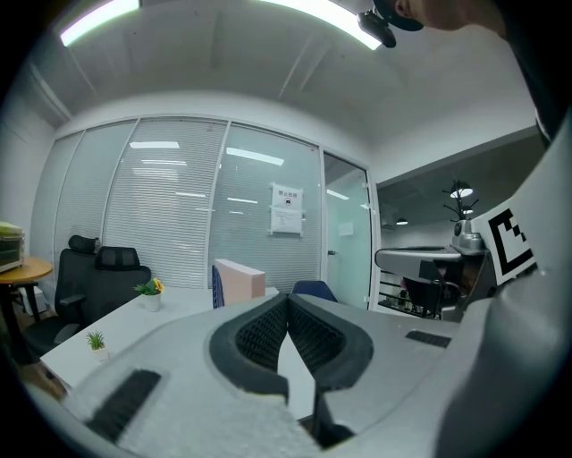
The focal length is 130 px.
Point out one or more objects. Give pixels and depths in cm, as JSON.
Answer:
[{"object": "folder", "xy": [239, 279], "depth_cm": 29.6}]

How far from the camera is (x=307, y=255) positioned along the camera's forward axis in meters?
1.34

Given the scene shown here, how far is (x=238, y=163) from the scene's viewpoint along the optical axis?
118.2 centimetres

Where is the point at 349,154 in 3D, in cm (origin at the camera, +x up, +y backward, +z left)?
(113.9, -180.3, -96.3)

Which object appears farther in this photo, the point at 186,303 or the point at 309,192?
the point at 309,192

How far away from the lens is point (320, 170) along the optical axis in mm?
1525

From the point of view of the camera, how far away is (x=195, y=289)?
2.972 feet

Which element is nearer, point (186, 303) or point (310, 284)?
point (186, 303)

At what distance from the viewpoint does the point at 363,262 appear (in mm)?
1759

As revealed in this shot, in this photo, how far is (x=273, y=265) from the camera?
1205 millimetres

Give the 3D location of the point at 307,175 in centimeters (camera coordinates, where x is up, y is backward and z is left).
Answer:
(59.8, -145.5, -23.7)

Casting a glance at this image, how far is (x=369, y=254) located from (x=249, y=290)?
203.9 cm

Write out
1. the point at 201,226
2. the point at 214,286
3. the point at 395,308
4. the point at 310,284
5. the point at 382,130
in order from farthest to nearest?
the point at 382,130 → the point at 395,308 → the point at 310,284 → the point at 201,226 → the point at 214,286

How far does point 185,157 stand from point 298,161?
1169 millimetres

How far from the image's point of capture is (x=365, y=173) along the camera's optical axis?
198.3 centimetres

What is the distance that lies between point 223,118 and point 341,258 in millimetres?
2149

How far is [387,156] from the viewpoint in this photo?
178.7 centimetres

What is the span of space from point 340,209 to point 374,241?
73.8cm
